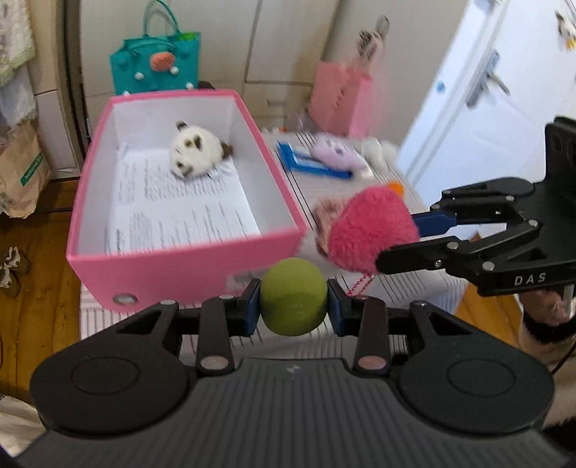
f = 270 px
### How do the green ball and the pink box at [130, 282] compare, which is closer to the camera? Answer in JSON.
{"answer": "green ball"}

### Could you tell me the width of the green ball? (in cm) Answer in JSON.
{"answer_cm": 3.4}

